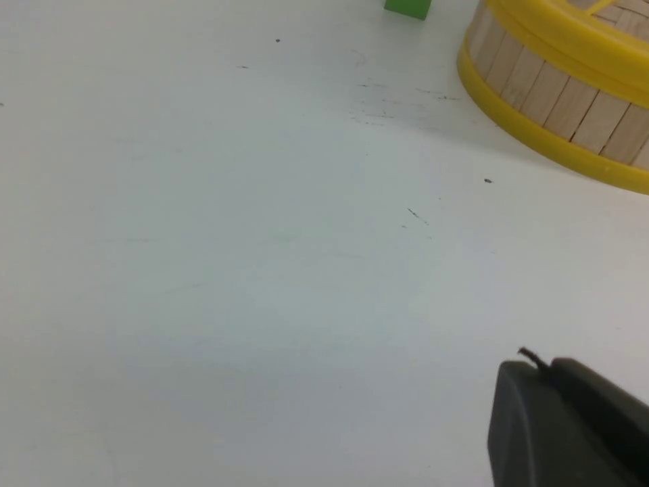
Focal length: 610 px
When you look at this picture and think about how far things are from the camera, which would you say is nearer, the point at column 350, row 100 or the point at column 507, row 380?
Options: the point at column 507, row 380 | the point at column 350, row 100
the point at column 507, row 380

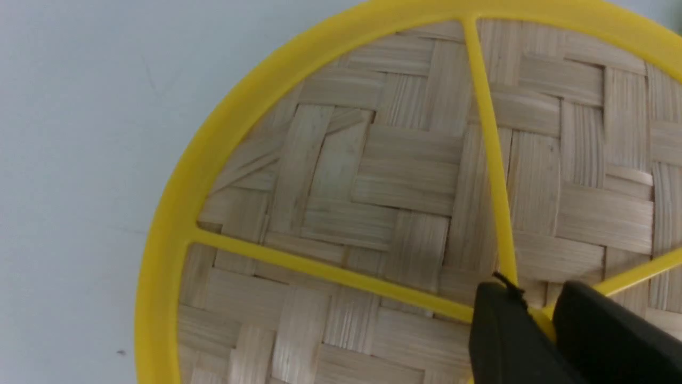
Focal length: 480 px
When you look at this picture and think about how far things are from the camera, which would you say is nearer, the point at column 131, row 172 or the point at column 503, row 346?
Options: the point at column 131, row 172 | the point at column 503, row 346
the point at column 503, row 346

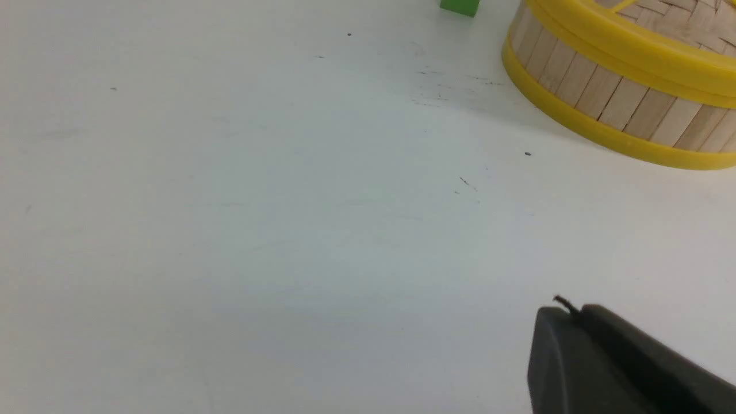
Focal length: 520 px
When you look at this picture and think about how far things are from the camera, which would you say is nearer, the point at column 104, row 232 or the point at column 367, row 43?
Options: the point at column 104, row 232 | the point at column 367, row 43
the point at column 104, row 232

